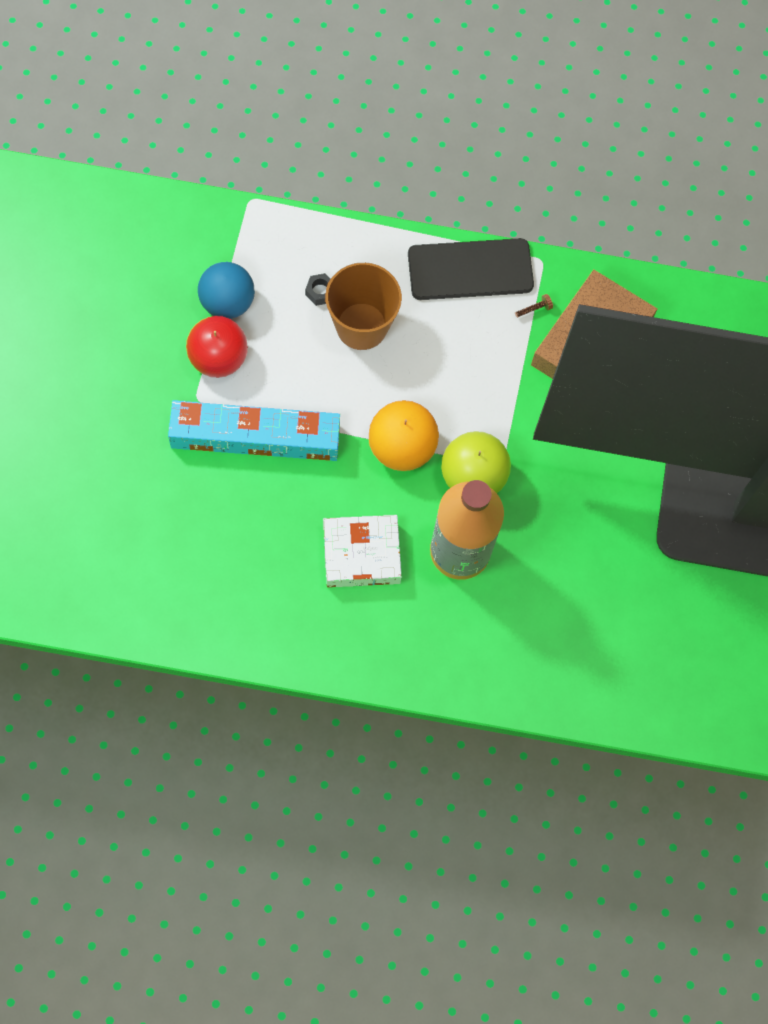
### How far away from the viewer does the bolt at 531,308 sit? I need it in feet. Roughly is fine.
Maybe 7 ft.

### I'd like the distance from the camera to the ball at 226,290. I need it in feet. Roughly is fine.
Maybe 6 ft.

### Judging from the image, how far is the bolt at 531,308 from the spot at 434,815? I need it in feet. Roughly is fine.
3 ft

